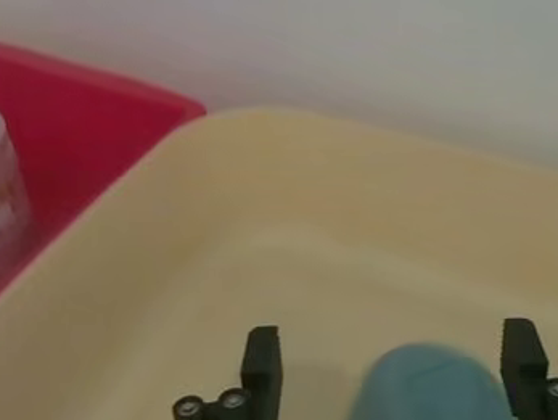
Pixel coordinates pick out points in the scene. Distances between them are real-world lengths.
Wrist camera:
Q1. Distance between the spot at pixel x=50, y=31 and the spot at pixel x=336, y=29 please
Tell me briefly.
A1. Straight line: 20.4 cm.

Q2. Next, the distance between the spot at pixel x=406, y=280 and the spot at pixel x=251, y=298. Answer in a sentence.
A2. That's roughly 8.4 cm.

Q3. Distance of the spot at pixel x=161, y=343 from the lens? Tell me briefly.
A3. Approximately 31.4 cm.

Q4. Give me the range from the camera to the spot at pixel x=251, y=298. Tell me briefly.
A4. Looks like 33.6 cm.

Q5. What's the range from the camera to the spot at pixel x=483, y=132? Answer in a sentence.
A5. It's roughly 35.8 cm from the lens.

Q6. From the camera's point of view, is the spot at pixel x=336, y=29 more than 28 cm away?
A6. yes

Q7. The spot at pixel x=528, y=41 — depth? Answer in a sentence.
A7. The spot at pixel x=528, y=41 sits about 31.1 cm away.

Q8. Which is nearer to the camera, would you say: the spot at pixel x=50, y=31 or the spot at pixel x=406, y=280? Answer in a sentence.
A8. The spot at pixel x=406, y=280 is the nearer one.

